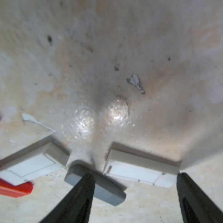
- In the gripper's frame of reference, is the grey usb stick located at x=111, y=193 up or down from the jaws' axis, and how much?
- 20 mm down
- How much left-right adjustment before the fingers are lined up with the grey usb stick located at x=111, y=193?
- 16 mm to the left
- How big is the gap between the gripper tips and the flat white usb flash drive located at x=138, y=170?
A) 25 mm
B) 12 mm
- B) 12 mm
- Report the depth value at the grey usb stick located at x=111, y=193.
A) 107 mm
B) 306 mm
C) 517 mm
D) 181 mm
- A) 107 mm
